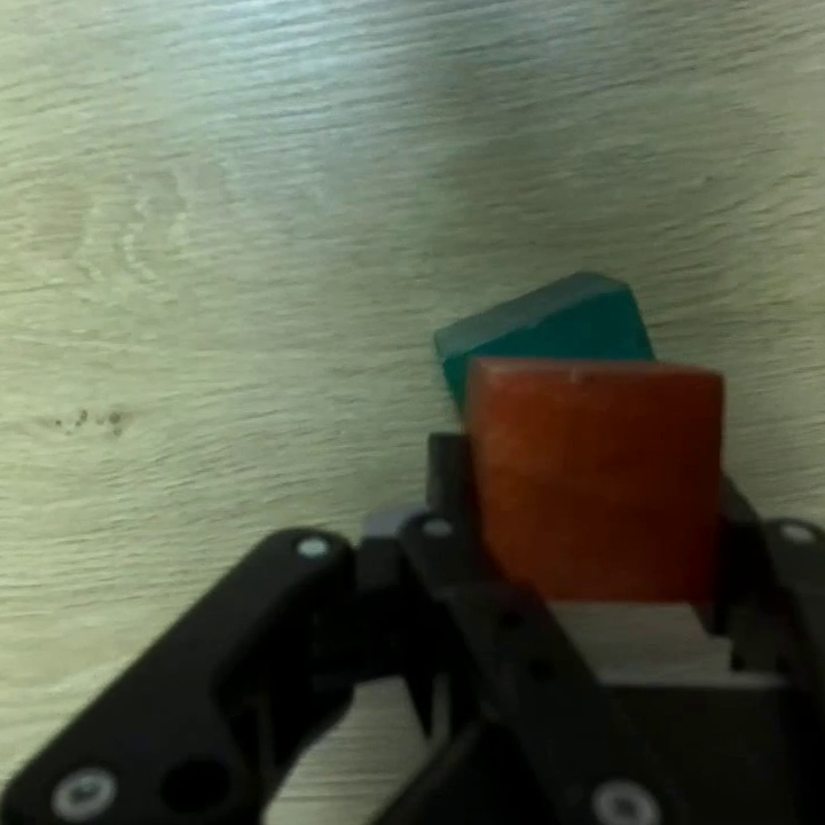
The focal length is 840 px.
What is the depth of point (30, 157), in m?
0.246
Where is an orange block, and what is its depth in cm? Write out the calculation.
Pixel: (596, 431)
Endpoints: (475, 478), (718, 483)
Span in pixels = sqrt((718 - 475)^2 + (483 - 478)^2) = 243 px
True span: about 4.0 cm
Distance = focal length * true span / span in pixels = 840 * 4.0 / 243 = 13.8 cm
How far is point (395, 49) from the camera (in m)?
0.239
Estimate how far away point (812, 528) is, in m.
0.128
